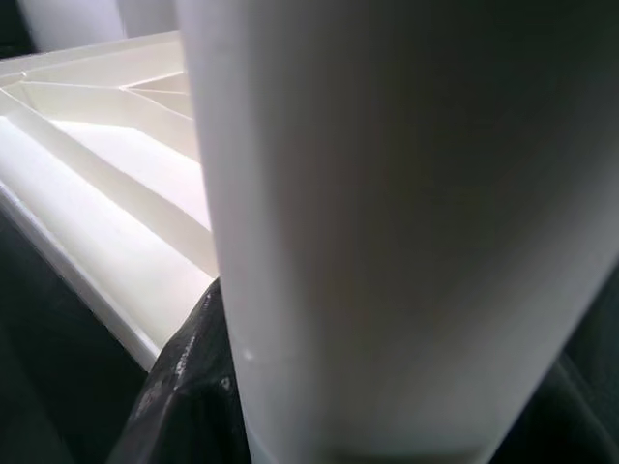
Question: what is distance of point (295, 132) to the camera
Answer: 1.9 inches

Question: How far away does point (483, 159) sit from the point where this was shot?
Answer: 1.8 inches

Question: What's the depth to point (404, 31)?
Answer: 1.6 inches

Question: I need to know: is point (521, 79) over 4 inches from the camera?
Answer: nope

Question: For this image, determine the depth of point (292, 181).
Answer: 2.0 inches

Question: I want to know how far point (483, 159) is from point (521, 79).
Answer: 0.4 inches

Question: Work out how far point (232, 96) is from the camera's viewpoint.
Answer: 2.1 inches

